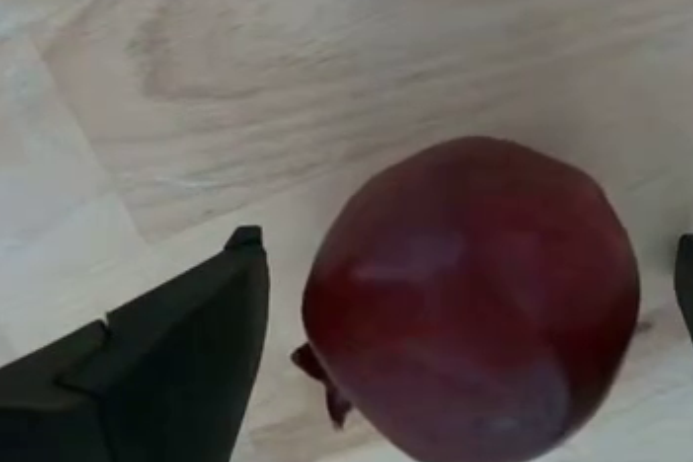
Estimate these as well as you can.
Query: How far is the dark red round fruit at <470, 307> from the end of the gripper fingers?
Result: 3.5 cm.
